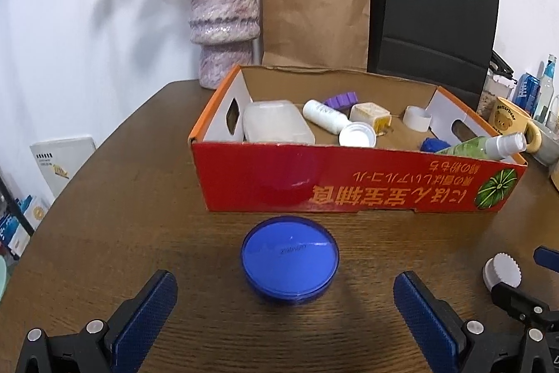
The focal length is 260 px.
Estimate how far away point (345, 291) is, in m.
0.164
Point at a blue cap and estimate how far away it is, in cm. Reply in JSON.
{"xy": [432, 144], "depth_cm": 28.9}
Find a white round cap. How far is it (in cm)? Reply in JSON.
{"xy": [356, 134], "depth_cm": 27.4}
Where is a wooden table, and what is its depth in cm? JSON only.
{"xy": [128, 191], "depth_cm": 23.0}
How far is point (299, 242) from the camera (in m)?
0.175
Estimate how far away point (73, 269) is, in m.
0.156
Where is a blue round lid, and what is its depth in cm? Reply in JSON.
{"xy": [290, 261], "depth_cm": 16.3}
